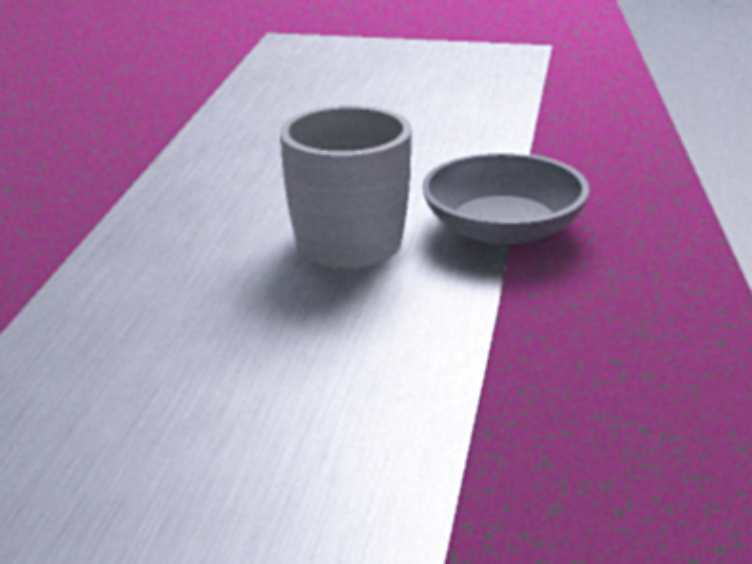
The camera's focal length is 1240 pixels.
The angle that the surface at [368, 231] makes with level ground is 83 deg.
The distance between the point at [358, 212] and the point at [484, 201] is 10 centimeters.
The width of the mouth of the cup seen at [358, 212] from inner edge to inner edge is 6 centimeters.
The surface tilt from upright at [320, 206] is 4 deg.
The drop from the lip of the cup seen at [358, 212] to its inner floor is 6 centimeters.
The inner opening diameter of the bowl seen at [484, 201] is 8 centimeters.
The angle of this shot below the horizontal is 29 deg.
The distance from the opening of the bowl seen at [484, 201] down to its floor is 2 centimeters.
